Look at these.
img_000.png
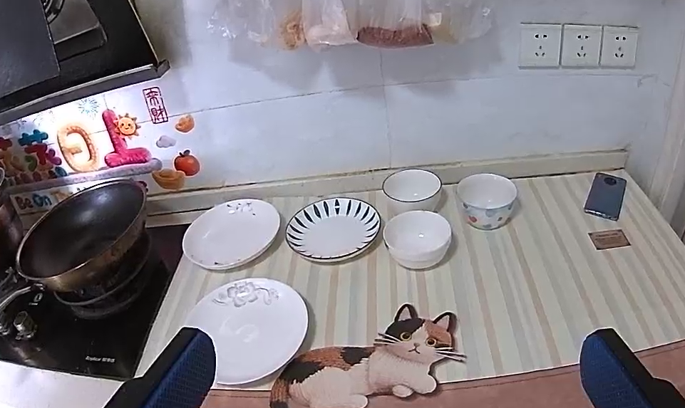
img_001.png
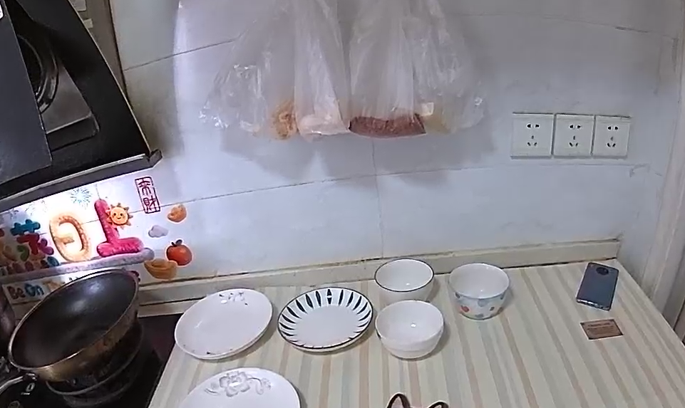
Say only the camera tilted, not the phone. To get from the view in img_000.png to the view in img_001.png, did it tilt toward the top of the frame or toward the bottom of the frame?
Toward the top of the frame
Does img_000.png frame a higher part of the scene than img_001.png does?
No
